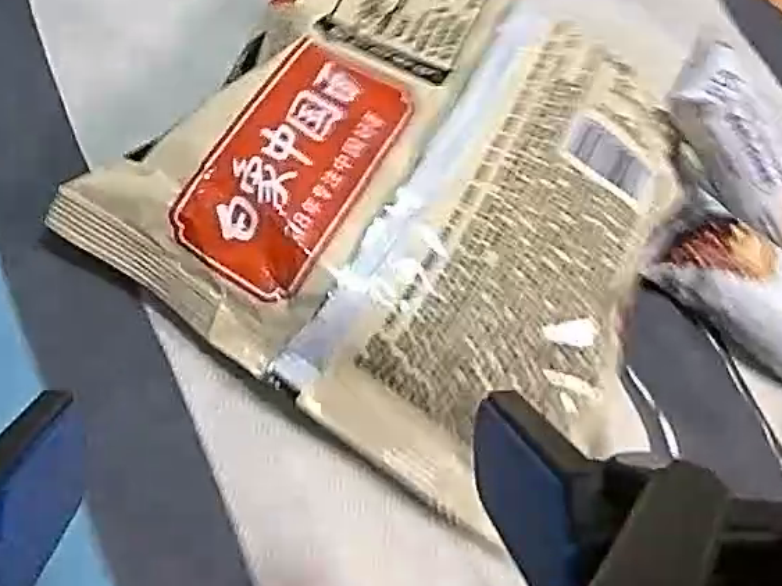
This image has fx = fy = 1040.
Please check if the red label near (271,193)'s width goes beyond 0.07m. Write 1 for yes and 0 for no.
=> 0
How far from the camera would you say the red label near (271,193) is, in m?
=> 0.261m
